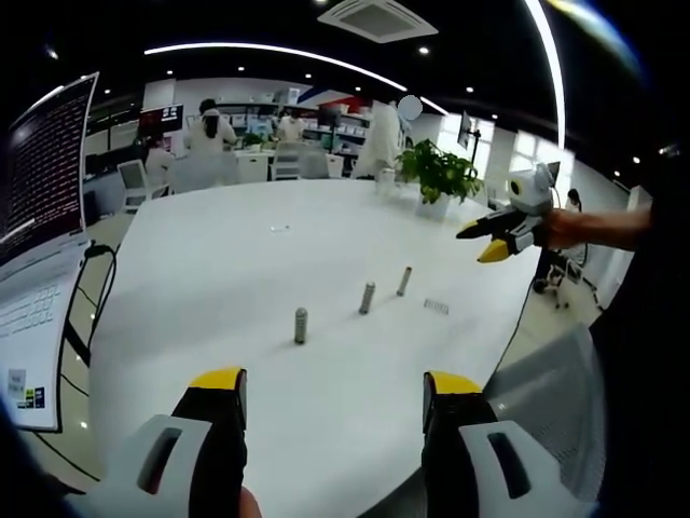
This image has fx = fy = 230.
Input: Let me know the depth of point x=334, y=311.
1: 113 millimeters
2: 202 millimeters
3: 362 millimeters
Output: 3: 362 millimeters
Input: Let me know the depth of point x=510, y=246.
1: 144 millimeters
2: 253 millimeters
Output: 2: 253 millimeters
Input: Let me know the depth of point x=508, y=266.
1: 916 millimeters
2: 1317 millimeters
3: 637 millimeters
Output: 3: 637 millimeters
